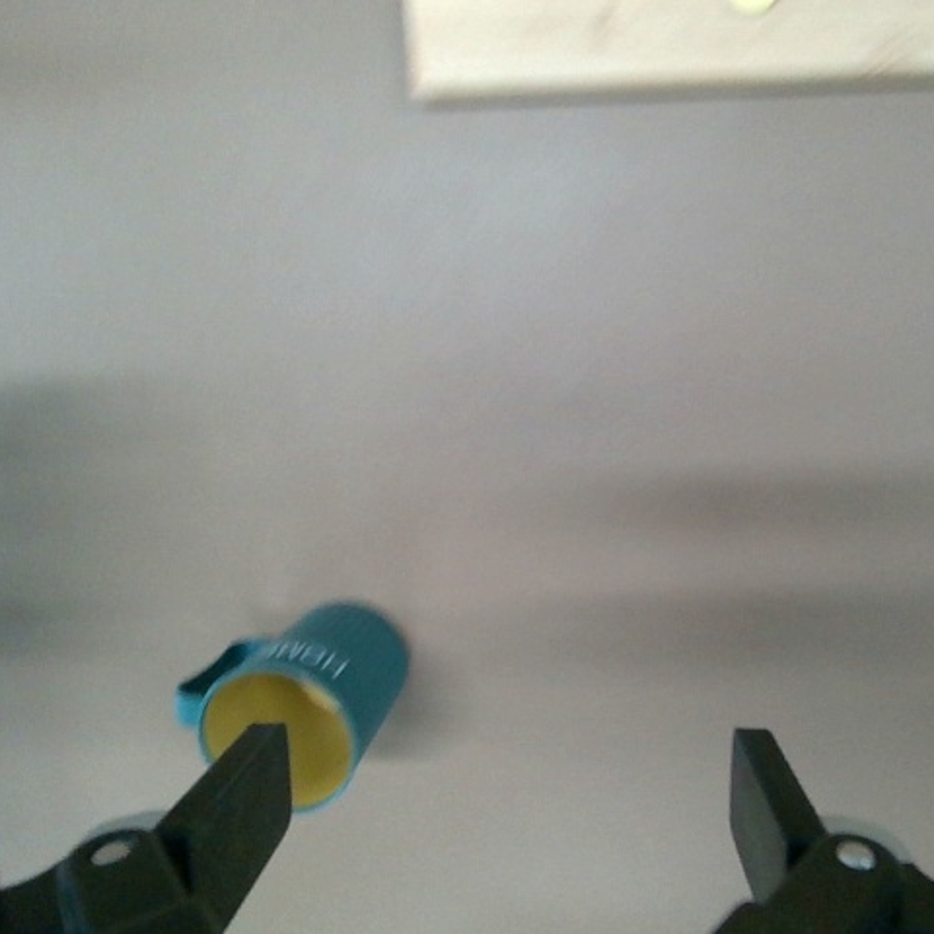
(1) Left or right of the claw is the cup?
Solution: left
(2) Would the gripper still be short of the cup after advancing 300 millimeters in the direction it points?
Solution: no
